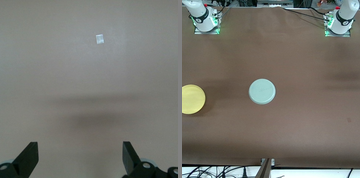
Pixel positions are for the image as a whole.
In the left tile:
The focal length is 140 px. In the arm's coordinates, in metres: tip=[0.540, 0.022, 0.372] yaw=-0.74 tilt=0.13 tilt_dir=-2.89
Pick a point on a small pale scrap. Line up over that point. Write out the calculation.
Small pale scrap: at (99, 39)
Going straight down, the gripper lands at: (93, 87)
Gap right in the image ≈ 0.025 m
Gap up in the image ≈ 0.172 m
Image right, in the arm's axes = (cos(yaw), sin(yaw)) = (cos(-0.74), sin(-0.74)) = (0.738, -0.674)
Image up, in the arm's axes = (-sin(yaw), cos(yaw)) = (0.674, 0.738)
Move = gap right × image right + gap up × image up = 0.025 × (0.738, -0.674) + 0.172 × (0.674, 0.738) = (0.134, 0.110) m
Goal = tip + move = (0.540, 0.022) + (0.134, 0.110) = (0.674, 0.132) m
Distance to move = √(0.134² + 0.110²) = 0.173 m
Lined up already (within 0.02 m)? 0.173 ≥ 0.02, so no
